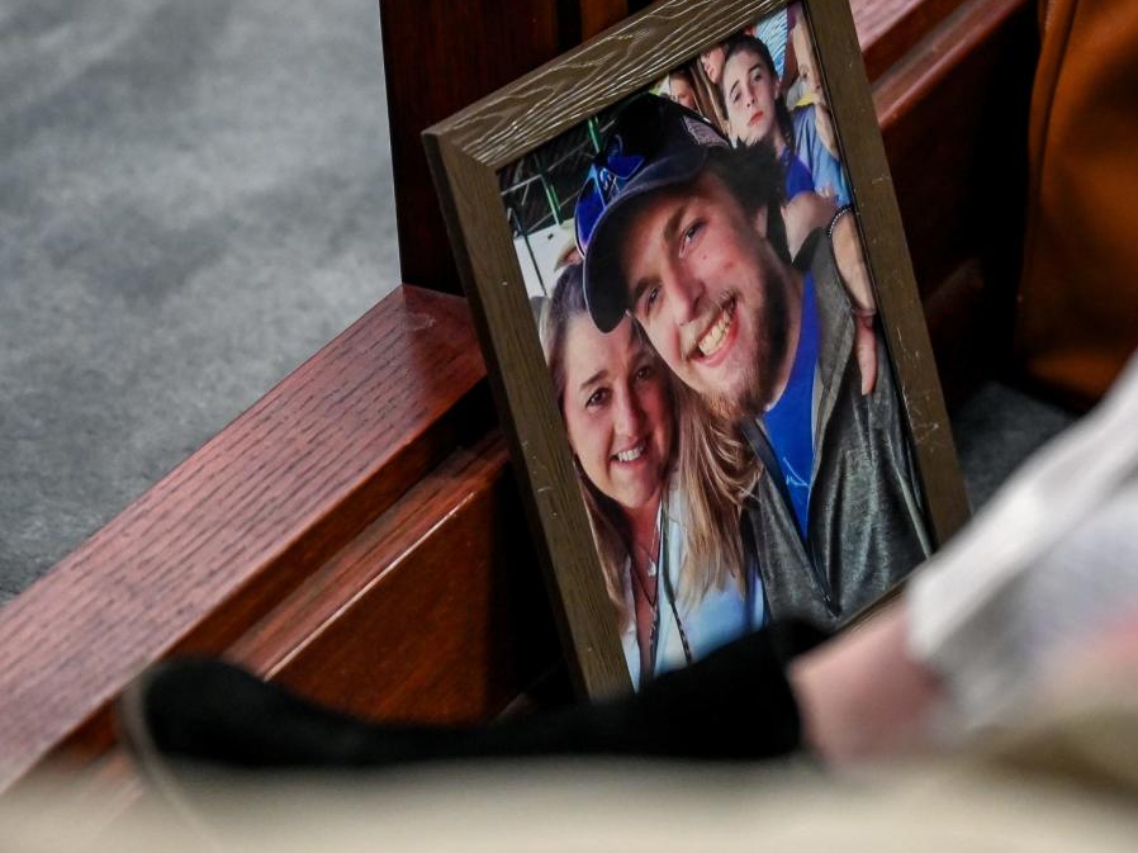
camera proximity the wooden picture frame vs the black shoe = the black shoe
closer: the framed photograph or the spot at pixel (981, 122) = the framed photograph
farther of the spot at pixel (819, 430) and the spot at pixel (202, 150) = the spot at pixel (202, 150)
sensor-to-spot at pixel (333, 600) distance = 1.21m
